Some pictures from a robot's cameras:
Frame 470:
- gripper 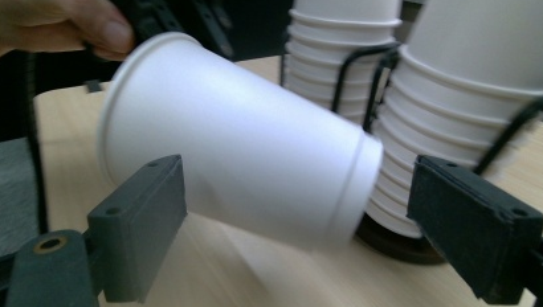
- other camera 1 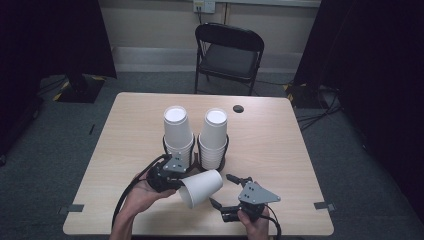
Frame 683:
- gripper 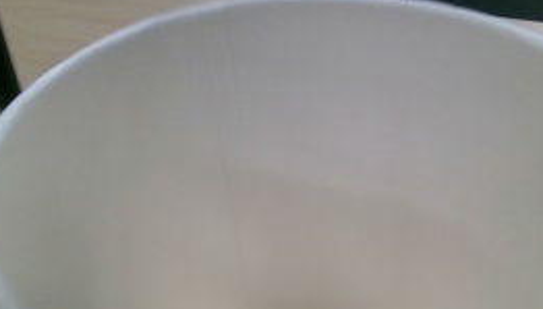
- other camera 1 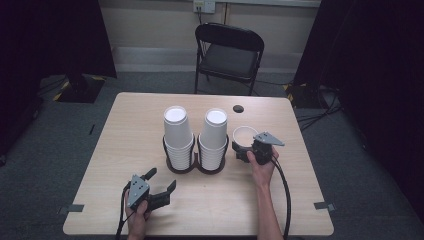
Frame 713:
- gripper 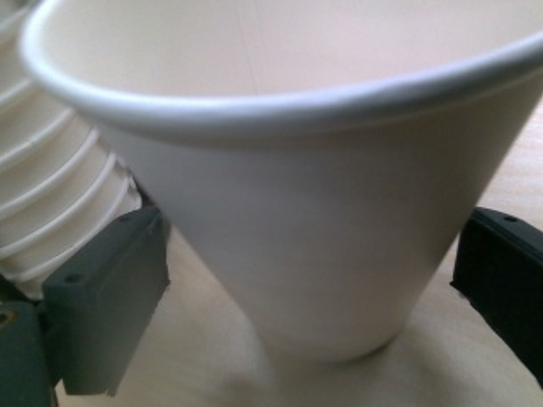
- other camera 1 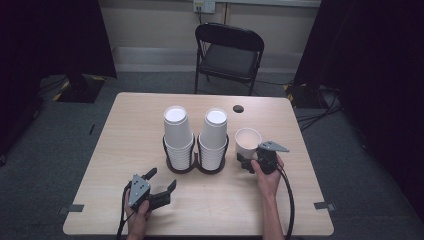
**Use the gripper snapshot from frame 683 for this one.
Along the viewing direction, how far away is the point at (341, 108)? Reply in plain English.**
Estimated at 10.1 cm.

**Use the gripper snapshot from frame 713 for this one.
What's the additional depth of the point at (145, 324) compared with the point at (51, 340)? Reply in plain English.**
Something like 2.2 cm.

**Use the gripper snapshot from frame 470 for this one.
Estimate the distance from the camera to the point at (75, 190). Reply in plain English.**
About 25.0 cm.

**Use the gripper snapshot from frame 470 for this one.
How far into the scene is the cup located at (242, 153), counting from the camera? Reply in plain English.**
Somewhere near 12.1 cm.

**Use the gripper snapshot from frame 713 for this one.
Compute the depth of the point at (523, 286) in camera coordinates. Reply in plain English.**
The camera is 7.1 cm from the point at (523, 286).

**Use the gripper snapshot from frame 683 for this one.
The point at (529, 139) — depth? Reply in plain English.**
Depth: 8.0 cm.

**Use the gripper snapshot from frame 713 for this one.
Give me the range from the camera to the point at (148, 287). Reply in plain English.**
Close to 8.4 cm.

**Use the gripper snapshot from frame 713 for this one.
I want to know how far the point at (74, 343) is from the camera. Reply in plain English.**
Around 6.5 cm.

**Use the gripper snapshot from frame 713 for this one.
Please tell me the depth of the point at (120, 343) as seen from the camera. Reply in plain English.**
It's about 7.3 cm away.

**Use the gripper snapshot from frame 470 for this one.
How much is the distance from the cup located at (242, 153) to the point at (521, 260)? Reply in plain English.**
I'd say 9.2 cm.

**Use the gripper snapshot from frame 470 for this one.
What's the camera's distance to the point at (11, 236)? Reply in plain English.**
About 101.9 cm from the camera.

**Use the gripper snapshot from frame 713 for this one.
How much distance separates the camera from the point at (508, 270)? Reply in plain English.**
About 7.5 cm.

